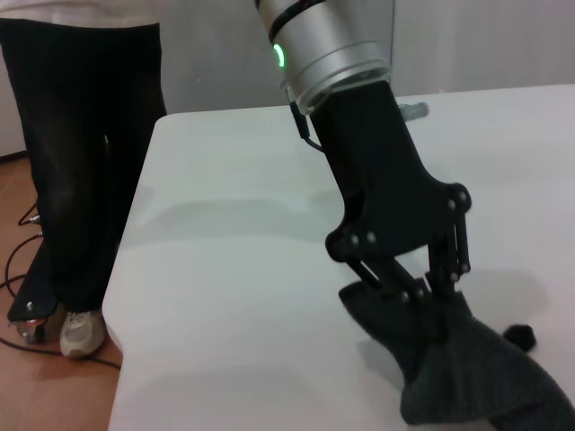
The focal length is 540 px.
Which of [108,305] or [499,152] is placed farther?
[499,152]

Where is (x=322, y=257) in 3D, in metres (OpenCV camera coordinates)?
(0.024, 0.033, 0.452)

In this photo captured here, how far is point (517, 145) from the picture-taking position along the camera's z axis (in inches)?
23.78

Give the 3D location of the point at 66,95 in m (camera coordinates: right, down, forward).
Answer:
(-0.480, -0.257, 1.157)

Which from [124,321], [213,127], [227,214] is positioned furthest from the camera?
[213,127]

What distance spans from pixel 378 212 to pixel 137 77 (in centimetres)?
108.0

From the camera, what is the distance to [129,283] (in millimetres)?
430

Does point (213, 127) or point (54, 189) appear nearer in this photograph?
point (213, 127)

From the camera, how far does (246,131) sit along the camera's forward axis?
65.7 cm

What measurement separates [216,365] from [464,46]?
1300 millimetres

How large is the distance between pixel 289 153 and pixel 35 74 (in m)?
0.747

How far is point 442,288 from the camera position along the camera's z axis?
1.046ft

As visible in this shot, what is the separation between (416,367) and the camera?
28.8 centimetres

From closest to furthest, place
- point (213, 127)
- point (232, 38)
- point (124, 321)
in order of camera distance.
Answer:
point (124, 321), point (213, 127), point (232, 38)

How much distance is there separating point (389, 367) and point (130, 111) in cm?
109.4

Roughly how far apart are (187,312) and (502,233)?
0.895ft

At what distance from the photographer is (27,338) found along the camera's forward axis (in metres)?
1.346

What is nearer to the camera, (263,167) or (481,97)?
(263,167)

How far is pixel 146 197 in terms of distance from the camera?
0.534 meters

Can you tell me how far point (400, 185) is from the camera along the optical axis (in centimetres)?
30.4

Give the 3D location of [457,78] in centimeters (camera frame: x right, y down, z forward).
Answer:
(44.9, -38.1, 150.2)

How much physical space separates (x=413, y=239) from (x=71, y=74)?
40.78 inches

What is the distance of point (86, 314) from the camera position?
1333 mm
